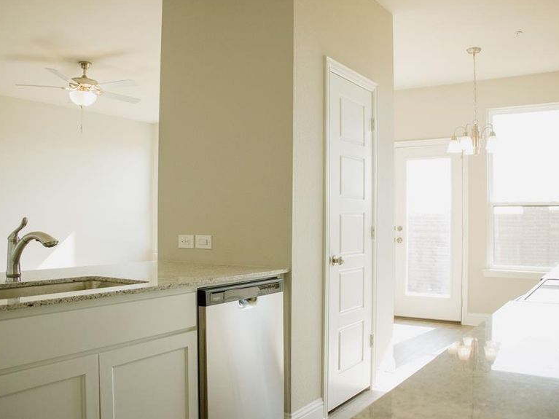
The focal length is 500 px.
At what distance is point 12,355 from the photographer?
1.64 m

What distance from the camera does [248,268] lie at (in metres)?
2.91

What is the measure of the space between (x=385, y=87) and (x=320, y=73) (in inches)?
43.1

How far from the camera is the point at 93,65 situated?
212 inches

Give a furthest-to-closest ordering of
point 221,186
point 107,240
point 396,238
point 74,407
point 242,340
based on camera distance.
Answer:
point 107,240 → point 396,238 → point 221,186 → point 242,340 → point 74,407

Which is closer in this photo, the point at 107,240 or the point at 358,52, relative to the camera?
the point at 358,52

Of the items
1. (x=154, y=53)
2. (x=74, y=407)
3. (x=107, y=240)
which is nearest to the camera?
(x=74, y=407)

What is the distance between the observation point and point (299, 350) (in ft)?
9.63

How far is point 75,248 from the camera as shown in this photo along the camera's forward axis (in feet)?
24.4

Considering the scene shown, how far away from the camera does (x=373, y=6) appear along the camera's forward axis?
3.86 metres

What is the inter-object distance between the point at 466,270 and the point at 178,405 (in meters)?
4.63

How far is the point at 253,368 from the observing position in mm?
2587

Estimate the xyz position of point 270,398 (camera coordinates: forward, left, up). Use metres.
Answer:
(2.70, 0.05, -1.01)

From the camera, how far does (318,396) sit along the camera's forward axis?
312cm

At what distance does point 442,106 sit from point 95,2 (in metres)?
4.11

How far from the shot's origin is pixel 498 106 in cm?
582

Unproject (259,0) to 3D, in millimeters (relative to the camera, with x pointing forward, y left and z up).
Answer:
(3037, 119, 1259)

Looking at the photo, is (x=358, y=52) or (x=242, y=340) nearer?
(x=242, y=340)

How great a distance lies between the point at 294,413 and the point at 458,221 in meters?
3.92

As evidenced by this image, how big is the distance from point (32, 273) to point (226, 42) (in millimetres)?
1758

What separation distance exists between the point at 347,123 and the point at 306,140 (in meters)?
0.58

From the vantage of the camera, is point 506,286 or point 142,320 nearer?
point 142,320

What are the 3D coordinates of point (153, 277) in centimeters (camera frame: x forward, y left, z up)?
(244, 61, -33)
